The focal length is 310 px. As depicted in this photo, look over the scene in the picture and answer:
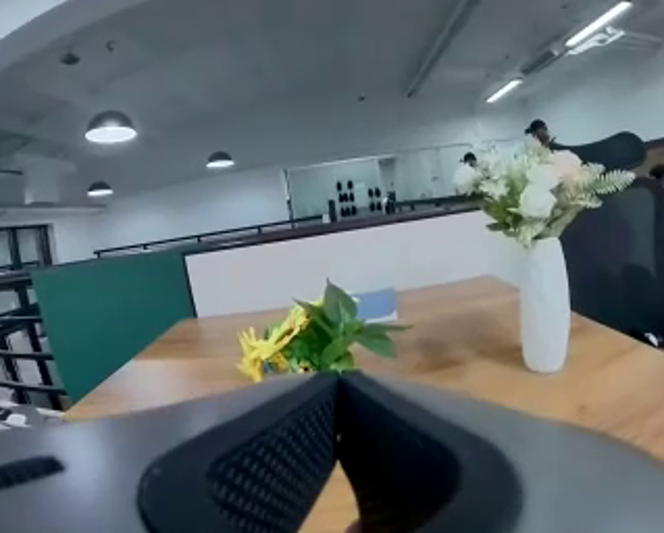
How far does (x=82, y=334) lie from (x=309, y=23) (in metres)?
3.771

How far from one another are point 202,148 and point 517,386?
532.6 centimetres

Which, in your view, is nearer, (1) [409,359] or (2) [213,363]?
(1) [409,359]

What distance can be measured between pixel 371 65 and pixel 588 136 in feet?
11.865

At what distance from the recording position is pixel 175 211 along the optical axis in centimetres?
482.8

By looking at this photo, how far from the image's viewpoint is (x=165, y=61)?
3192mm

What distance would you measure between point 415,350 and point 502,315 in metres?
0.235

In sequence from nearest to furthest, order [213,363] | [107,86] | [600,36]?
[213,363] → [600,36] → [107,86]

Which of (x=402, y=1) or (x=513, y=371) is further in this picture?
(x=402, y=1)

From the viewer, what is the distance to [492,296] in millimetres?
765

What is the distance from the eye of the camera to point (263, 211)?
4.894m

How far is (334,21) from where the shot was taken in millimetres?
3063

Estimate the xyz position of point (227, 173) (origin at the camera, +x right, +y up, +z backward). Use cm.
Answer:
(-168.6, 145.9, -475.5)

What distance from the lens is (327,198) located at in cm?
508.3

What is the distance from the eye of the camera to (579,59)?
132.93 inches

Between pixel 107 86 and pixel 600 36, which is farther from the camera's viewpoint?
pixel 107 86

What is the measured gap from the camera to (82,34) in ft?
7.292

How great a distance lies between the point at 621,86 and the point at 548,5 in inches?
64.08

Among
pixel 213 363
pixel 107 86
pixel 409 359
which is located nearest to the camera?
pixel 409 359

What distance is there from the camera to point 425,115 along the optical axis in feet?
15.238

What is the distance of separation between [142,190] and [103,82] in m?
1.914

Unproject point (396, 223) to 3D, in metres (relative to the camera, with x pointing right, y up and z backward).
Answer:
(0.195, 0.127, -0.927)

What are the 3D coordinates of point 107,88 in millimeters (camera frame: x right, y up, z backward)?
(-3173, 2362, -3387)
